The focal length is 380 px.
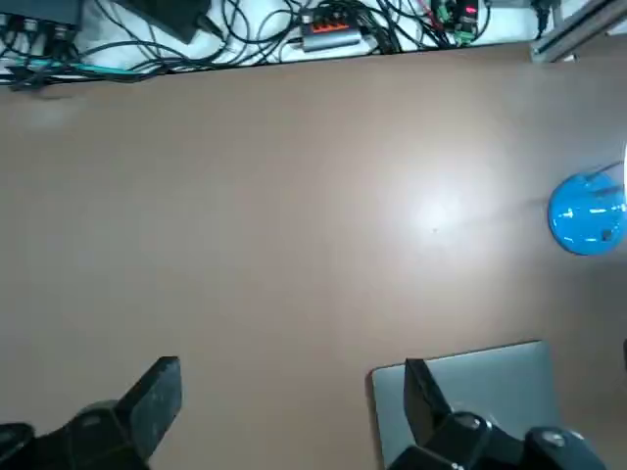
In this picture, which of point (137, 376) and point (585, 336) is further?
point (585, 336)

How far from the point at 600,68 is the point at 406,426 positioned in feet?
2.247

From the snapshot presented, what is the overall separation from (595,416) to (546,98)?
1.800ft

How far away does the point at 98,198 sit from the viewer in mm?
599

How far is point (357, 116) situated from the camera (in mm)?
619

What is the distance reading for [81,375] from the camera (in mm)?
599

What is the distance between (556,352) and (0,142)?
38.14 inches

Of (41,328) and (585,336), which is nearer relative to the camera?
(41,328)

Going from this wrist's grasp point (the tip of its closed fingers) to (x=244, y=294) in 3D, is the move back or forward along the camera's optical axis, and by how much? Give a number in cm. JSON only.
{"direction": "forward", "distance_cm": 45.6}

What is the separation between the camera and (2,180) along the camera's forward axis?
59.1cm

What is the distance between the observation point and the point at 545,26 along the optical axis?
24.84 inches

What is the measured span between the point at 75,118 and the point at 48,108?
4.5 centimetres

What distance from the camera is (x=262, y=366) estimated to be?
24.21 inches

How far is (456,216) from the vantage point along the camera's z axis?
63.0 cm

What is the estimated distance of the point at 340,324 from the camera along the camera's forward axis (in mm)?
621

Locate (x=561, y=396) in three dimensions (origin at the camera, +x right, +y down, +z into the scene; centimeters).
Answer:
(42.0, 26.5, 64.1)

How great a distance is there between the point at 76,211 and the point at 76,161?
79 millimetres

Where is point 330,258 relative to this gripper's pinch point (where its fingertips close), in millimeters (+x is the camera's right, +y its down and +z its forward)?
(33, -22, 463)

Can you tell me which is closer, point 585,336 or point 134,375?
point 134,375

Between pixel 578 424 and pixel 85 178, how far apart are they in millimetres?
912

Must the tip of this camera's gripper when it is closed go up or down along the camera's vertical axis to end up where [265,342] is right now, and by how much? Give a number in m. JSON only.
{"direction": "down", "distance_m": 0.114}

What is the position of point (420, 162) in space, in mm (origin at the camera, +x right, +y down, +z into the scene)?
(174, -129, 626)

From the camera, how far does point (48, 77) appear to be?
0.588 meters

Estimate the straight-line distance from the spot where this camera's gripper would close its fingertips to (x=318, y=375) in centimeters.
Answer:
49.4

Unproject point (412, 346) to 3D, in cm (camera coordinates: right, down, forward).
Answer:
(16.2, 17.5, 62.7)
